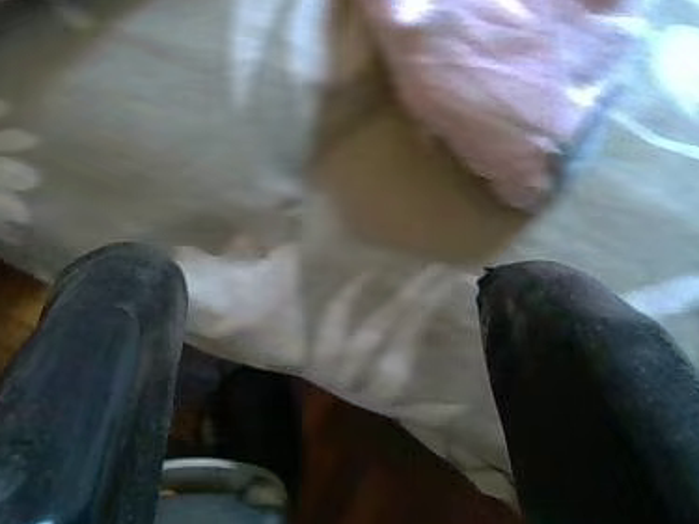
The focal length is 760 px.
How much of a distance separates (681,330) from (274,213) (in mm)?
130

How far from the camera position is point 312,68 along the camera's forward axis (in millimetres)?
220

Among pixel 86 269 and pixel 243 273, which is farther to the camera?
pixel 243 273

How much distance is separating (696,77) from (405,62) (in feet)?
0.31

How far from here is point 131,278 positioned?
82 millimetres

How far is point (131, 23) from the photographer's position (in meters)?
0.21

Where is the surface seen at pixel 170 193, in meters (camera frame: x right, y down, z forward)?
(-0.057, -0.022, 0.232)

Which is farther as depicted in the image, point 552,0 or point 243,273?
point 243,273

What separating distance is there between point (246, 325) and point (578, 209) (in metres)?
0.11

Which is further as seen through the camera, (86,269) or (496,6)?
(496,6)

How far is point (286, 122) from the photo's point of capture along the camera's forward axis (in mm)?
224

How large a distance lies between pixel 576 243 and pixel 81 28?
16.2cm

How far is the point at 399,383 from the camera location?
9.79 inches

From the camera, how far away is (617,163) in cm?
22.7

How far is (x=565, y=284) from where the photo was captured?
87 millimetres

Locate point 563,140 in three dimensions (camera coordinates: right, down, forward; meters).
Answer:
(0.057, -0.033, 0.202)

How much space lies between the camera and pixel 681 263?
23.1cm
